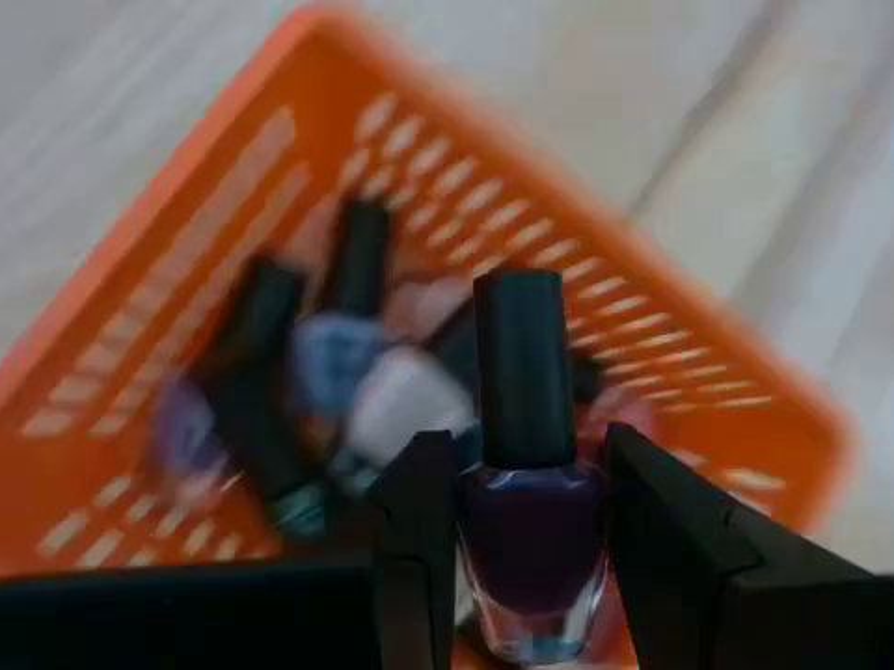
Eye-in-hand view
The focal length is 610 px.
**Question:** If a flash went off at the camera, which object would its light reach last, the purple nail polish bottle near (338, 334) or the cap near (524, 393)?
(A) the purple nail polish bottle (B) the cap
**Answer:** A

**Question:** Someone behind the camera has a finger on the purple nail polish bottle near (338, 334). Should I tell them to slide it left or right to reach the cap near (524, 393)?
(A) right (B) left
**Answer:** A

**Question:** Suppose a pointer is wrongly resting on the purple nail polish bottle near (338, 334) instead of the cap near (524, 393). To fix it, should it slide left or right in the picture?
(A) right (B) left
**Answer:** A

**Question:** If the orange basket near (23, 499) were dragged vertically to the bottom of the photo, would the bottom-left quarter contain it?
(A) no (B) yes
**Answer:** B

